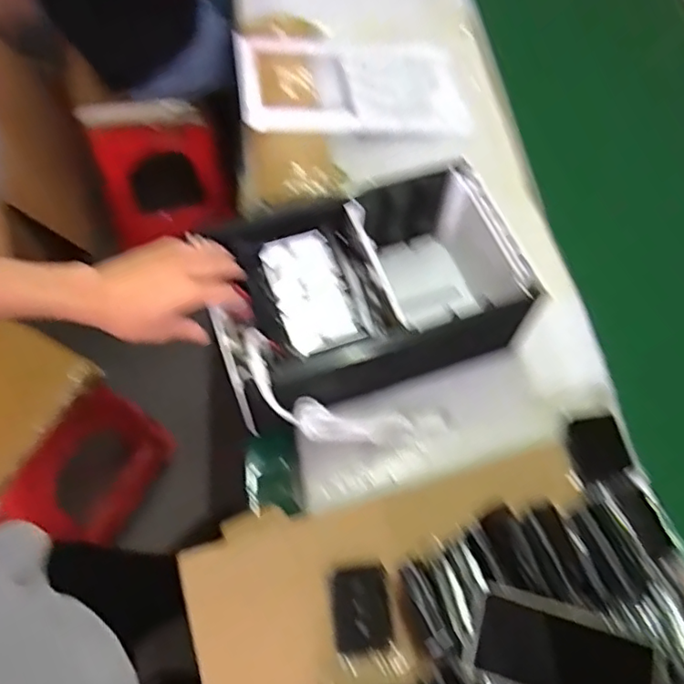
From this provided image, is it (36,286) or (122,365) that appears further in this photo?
(122,365)

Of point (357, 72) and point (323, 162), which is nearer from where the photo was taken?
point (323, 162)

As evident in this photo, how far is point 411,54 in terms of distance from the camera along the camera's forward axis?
97.9 centimetres

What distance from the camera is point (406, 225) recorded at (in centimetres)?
80.5

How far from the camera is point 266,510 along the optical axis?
64.5 cm

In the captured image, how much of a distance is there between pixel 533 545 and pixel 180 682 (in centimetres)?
61.6

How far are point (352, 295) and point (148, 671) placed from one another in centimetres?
65.9

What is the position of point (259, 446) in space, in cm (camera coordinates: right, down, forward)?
(-9.8, 12.4, 70.6)

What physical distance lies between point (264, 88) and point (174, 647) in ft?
2.866

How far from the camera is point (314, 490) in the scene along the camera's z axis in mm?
661

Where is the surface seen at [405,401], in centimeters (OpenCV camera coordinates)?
(7.7, 7.3, 72.3)

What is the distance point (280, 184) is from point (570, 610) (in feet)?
2.090

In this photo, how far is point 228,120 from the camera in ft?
4.693

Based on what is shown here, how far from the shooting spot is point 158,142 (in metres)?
1.441

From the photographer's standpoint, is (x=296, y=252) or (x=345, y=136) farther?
(x=345, y=136)

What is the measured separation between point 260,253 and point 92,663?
0.441 meters

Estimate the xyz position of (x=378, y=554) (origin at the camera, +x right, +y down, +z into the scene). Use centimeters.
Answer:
(3.9, 22.6, 63.1)

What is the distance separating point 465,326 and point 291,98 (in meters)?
0.532

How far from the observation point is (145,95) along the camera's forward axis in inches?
54.61

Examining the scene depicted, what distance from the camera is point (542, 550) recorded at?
0.596 metres

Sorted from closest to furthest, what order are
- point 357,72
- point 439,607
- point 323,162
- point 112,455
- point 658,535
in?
point 439,607 → point 658,535 → point 323,162 → point 357,72 → point 112,455

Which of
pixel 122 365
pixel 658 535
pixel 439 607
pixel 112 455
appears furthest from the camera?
pixel 122 365

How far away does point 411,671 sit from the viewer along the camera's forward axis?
0.576 metres
